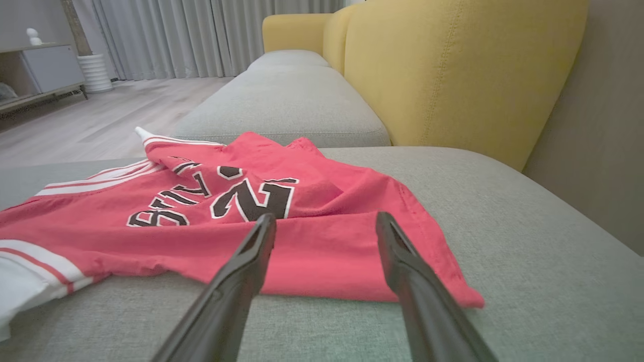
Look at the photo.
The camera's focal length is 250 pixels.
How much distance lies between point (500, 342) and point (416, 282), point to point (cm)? ~13.2 centimetres
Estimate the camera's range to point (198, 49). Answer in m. ~3.018 metres
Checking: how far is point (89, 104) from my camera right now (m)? ~2.114 metres
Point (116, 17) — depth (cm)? ~273.6 centimetres
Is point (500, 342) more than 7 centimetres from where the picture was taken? yes
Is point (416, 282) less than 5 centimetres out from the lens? no
